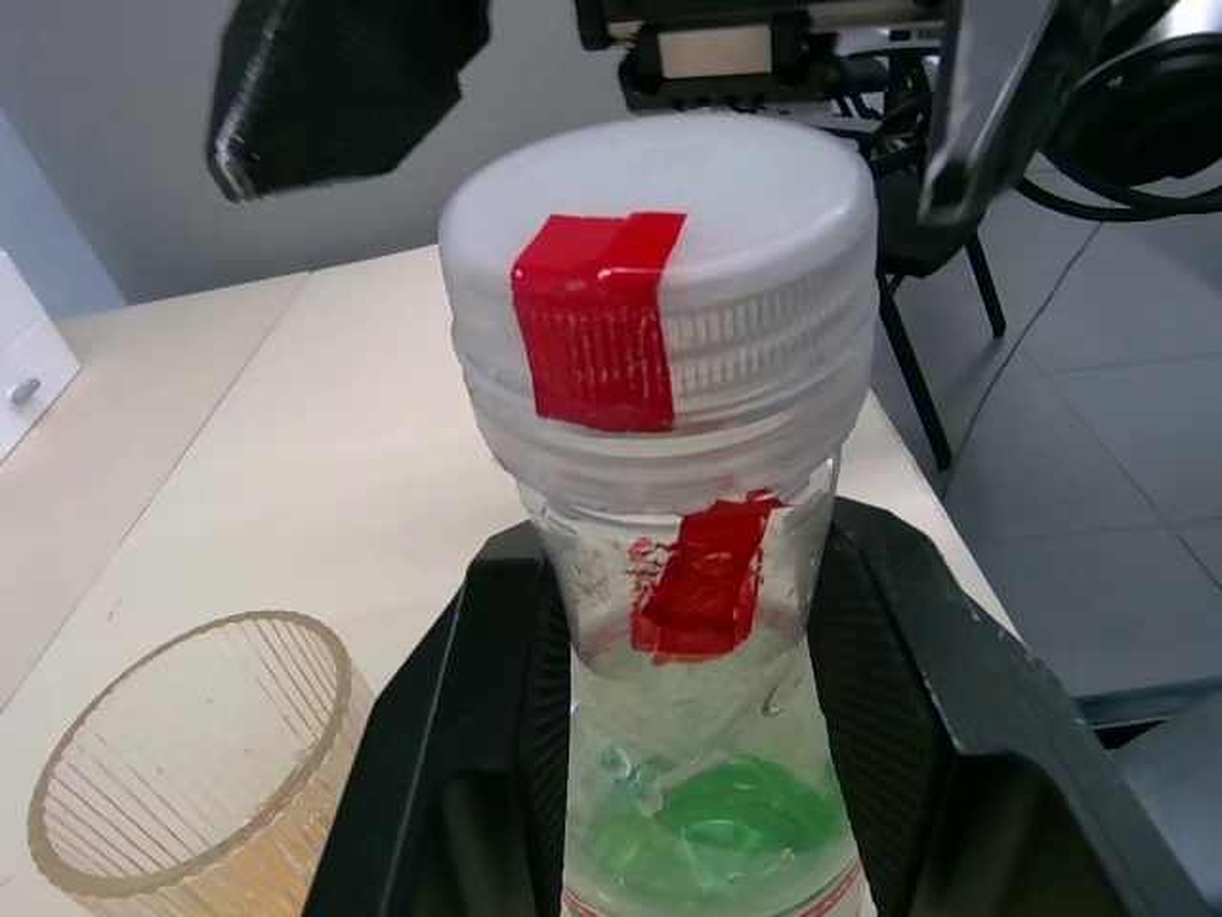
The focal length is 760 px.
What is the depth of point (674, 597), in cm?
7.0
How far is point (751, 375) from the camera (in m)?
0.056
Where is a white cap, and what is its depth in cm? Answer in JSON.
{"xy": [766, 291], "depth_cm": 5.4}
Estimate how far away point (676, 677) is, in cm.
7.9
